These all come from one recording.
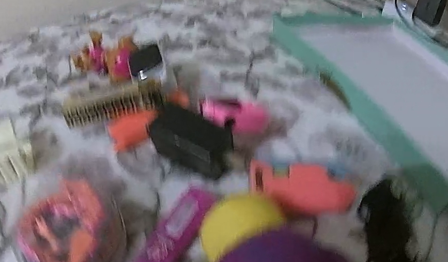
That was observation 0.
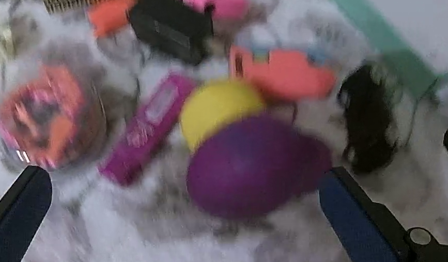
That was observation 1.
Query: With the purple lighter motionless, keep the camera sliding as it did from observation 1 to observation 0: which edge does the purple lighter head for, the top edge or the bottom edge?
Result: the bottom edge
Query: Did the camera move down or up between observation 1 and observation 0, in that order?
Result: up
